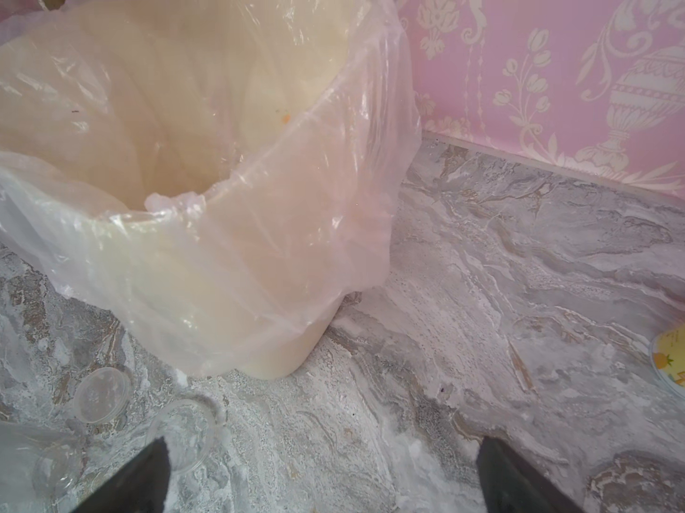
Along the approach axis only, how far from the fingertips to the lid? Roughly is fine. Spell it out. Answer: Twenty centimetres.
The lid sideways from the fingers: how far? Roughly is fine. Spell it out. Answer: Left by twenty-four centimetres.
